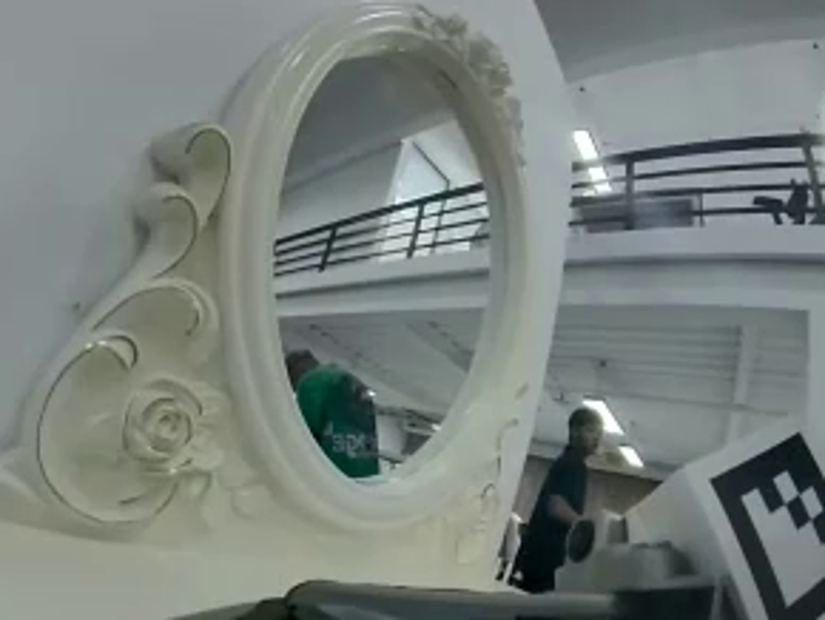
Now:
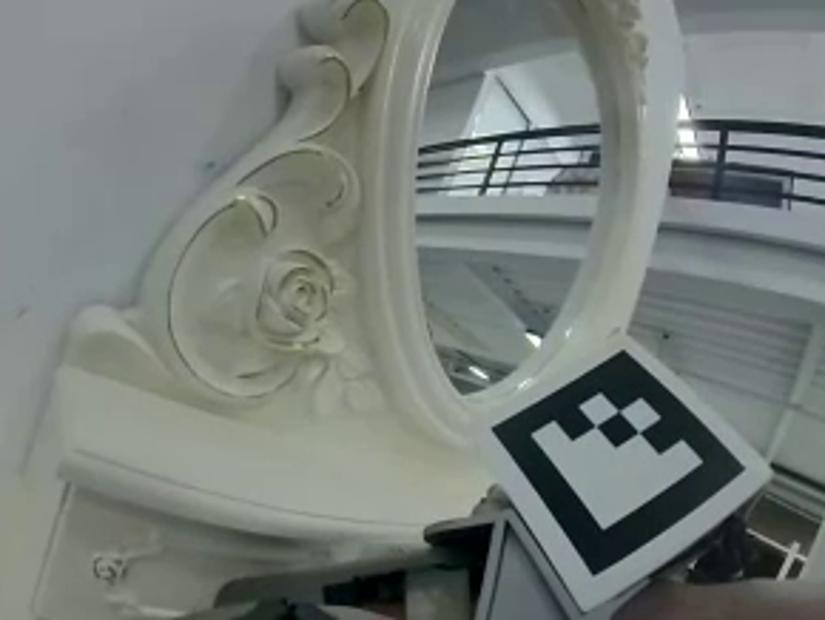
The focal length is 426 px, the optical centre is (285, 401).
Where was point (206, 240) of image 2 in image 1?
[69, 383]
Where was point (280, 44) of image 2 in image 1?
[135, 180]
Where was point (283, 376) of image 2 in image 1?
[162, 497]
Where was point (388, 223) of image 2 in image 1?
[250, 341]
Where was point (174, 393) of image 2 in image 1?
[58, 526]
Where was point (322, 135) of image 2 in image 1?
[175, 268]
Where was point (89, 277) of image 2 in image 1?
out of view
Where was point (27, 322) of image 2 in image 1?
out of view
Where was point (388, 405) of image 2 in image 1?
[281, 506]
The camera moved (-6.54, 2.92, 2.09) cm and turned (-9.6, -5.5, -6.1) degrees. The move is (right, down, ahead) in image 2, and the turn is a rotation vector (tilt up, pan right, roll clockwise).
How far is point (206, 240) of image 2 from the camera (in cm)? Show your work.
In image 1: (69, 383)
Lens distortion: too large to triangulate
Depth ≈ 25.1 cm
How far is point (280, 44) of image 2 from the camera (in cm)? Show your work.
In image 1: (135, 180)
Lens distortion: too large to triangulate
Depth ≈ 26.8 cm
